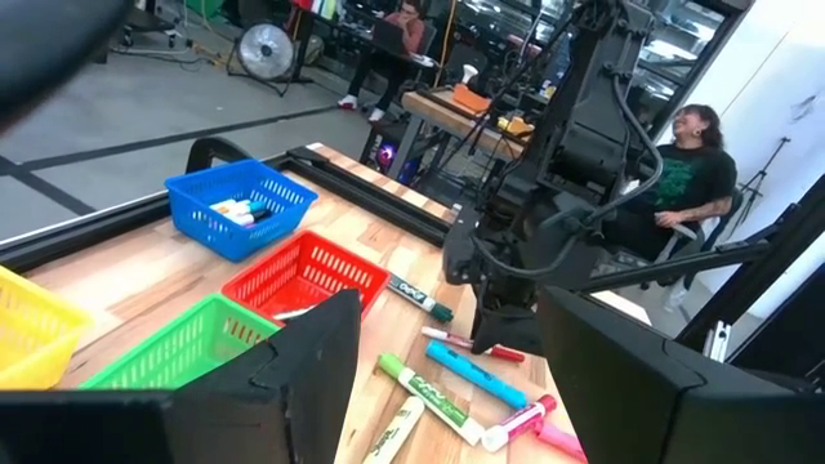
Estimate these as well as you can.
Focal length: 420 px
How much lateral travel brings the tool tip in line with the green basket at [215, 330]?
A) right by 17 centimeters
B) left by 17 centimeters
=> B
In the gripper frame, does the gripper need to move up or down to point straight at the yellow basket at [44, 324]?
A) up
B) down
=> B
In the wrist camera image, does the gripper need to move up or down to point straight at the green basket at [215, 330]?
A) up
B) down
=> B
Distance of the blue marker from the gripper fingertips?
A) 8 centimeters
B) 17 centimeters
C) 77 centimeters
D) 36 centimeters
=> D
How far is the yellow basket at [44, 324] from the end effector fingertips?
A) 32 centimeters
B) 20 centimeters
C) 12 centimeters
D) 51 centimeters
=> A
